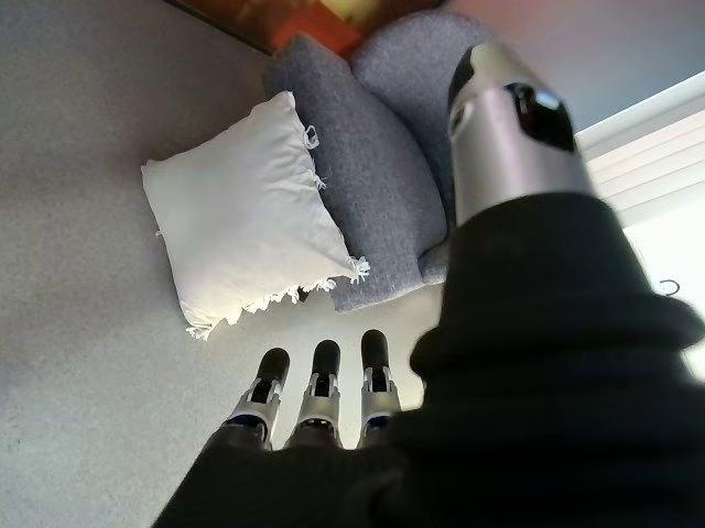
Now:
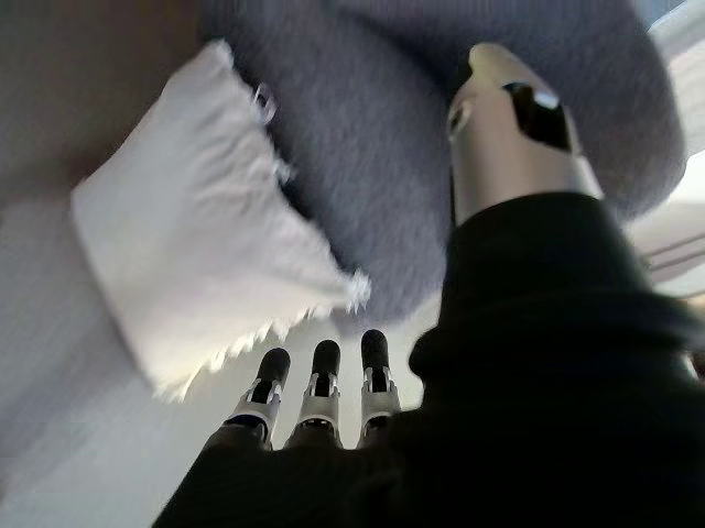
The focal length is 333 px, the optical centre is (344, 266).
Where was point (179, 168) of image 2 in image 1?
[254, 166]
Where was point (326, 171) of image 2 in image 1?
[348, 188]
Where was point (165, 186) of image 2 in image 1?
[242, 176]
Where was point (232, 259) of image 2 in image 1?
[281, 233]
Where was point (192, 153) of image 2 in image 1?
[266, 158]
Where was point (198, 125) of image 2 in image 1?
[273, 142]
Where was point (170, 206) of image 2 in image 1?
[243, 190]
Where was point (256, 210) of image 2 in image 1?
[303, 204]
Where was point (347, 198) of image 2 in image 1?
[360, 209]
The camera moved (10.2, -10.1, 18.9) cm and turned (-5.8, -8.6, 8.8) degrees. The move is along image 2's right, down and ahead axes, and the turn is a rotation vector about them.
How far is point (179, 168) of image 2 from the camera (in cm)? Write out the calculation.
Same point in image 1: (254, 166)
Lens distortion: small
Corrected for the turn = (254, 166) rotated by (5.8, 8.6, -8.8) degrees = (287, 143)
Shift in x = 287 - 179 = 108 px
Pixels from centre = 287 - 344 = -57 px
Depth = (focal length * move right - pixels from centre * move ahead) / shift = (333 * 10.2 - (-57) * 18.9) / 108 = (3396.6 - (-1077.3)) / 108 = 4473.9 / 108 = 41.4 cm
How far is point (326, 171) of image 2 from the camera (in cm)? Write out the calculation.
Same point in image 1: (348, 188)
Lens distortion: small
Corrected for the turn = (348, 188) rotated by (5.8, 8.6, -8.8) degrees = (384, 147)
Shift in x = 384 - 326 = 58 px
Pixels from centre = 384 - 344 = 40 px
Depth = (focal length * move right - pixels from centre * move ahead) / shift = (333 * 10.2 - 40 * 18.9) / 58 = (3396.6 - 756) / 58 = 2640.6 / 58 = 45.5 cm
